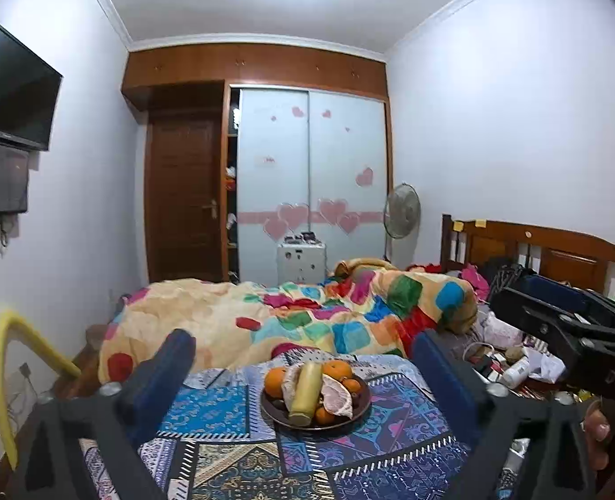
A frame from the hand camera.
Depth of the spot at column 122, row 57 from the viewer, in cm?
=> 155.8 cm
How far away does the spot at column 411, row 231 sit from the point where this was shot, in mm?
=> 2088 mm
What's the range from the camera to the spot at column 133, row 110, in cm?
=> 213.6 cm
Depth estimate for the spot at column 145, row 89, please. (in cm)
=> 184.3 cm
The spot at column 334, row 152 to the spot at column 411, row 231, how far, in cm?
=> 96.2 cm
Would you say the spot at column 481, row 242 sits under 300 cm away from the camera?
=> Yes
